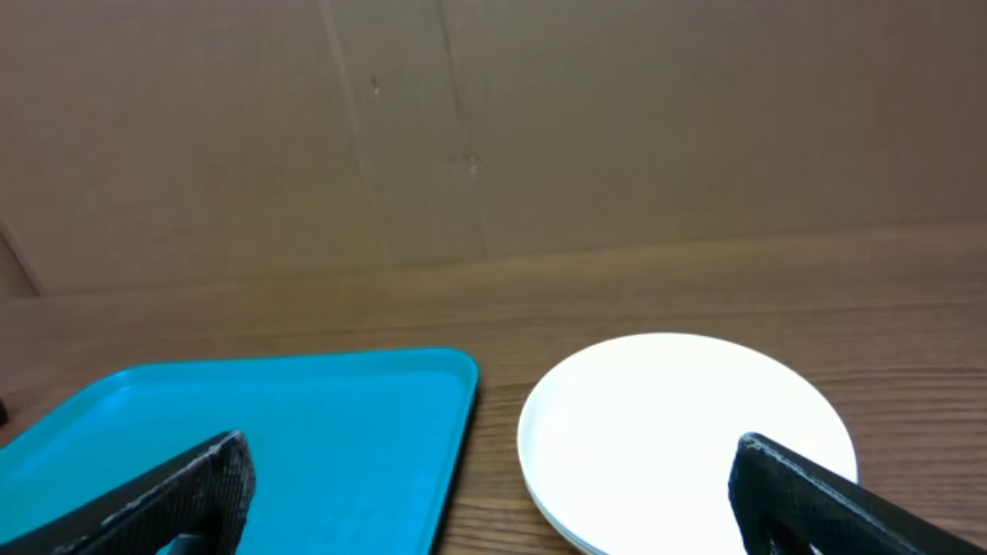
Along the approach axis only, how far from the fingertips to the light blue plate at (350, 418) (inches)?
9.8 inches.
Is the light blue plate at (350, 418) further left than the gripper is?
Yes.
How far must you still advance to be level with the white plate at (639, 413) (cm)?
20.4 centimeters.
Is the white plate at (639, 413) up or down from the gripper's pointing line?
Down.
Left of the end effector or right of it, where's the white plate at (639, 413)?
Right.
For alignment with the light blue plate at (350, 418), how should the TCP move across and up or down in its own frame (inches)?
Left by 4.5 inches, then down by 8.0 inches.
